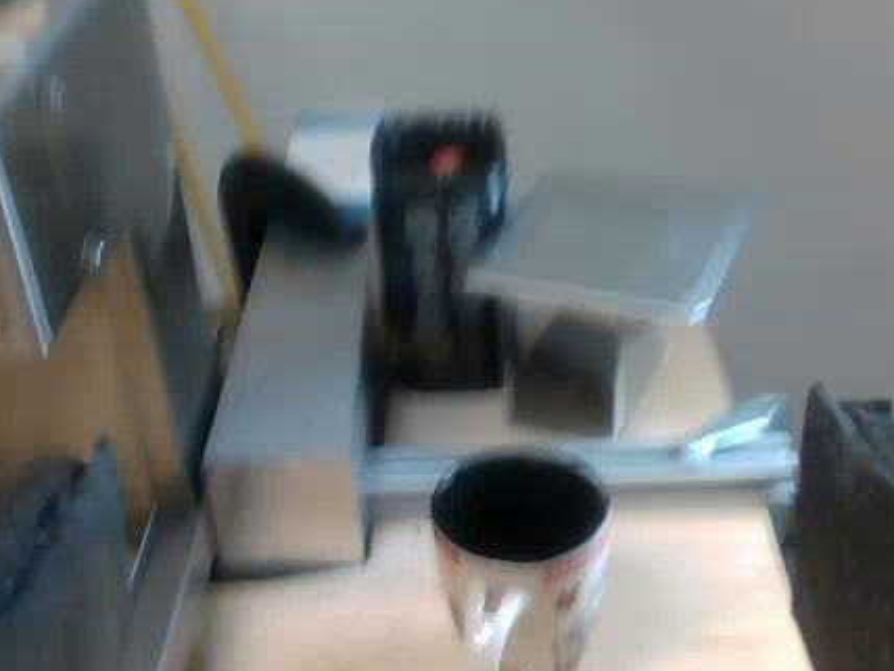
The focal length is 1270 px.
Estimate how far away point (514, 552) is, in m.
0.617
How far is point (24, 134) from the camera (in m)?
0.466
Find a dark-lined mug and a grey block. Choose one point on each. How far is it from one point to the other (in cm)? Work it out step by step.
Dark-lined mug: at (519, 567), depth ≈ 53.9 cm
Grey block: at (297, 410), depth ≈ 68.3 cm
Gap across the image ≈ 12.0 cm
Depth gap = 68.3 − 53.9 = 14.4 cm
Straight-line distance = √(gap across the image² + depth gap²) = √(12.0² + 14.4²) = 18.7 cm
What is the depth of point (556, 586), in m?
0.546
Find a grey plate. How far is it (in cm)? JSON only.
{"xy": [617, 243], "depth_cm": 74.9}
